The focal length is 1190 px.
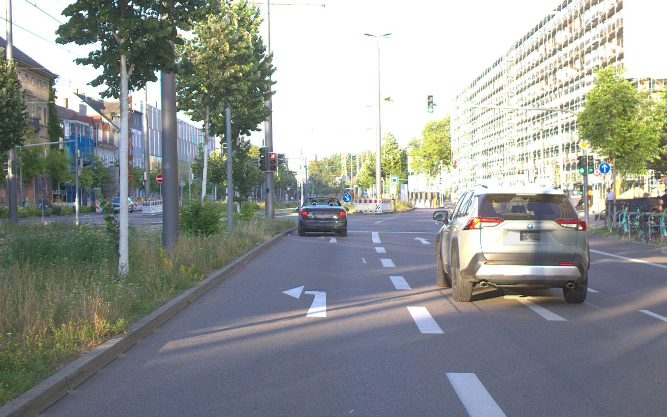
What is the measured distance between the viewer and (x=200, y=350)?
11556 millimetres

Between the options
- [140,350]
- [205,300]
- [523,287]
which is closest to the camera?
[140,350]

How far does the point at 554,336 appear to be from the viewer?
13059mm

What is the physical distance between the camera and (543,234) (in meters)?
15.4

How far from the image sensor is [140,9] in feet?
63.6

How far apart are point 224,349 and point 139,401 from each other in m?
2.99

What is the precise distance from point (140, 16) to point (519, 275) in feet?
25.1

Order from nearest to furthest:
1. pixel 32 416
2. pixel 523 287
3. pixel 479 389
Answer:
pixel 32 416 < pixel 479 389 < pixel 523 287

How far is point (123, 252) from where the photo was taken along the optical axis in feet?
62.1

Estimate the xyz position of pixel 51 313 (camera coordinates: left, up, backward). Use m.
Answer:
(2.86, -1.11, -12.17)

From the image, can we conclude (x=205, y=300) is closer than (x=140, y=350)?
No

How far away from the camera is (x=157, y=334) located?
12.4m

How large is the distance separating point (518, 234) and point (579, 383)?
5.60 m

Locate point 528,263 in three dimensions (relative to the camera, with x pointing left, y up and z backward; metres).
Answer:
(-2.55, -0.76, -15.43)

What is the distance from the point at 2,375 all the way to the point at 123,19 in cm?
1022

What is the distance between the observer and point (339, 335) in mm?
12906

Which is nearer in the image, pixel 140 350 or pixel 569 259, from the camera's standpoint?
pixel 140 350

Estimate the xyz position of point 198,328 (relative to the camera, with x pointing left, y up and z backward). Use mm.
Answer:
(1481, -1383, -13307)

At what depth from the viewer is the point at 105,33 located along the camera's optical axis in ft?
60.4

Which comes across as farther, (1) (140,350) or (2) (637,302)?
(2) (637,302)

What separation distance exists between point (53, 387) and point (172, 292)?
7.76 m

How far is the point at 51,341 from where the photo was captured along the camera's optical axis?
10711mm

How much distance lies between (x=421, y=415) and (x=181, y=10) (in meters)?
12.6
